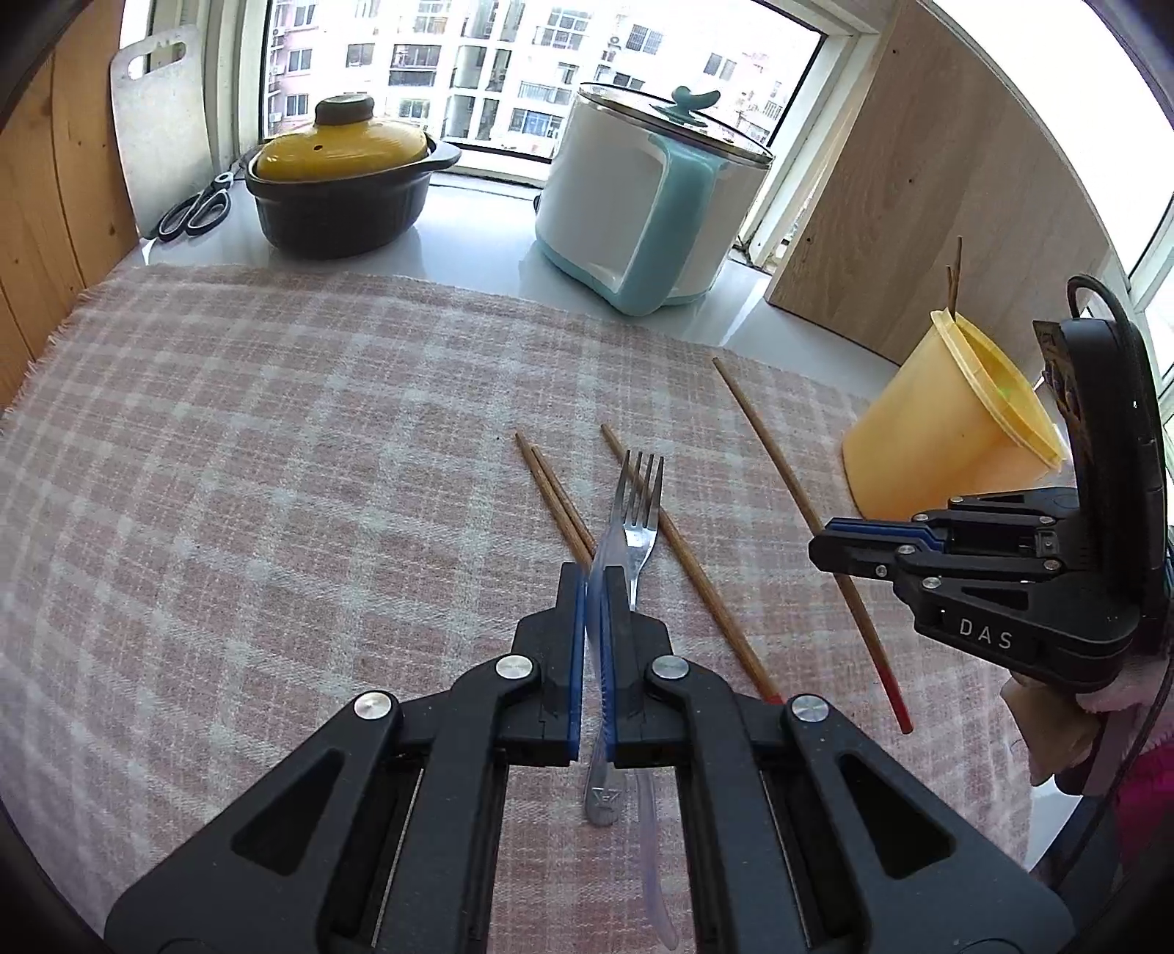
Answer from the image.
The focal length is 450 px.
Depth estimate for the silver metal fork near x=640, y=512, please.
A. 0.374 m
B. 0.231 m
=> B.
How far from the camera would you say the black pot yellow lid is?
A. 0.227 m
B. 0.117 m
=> A.
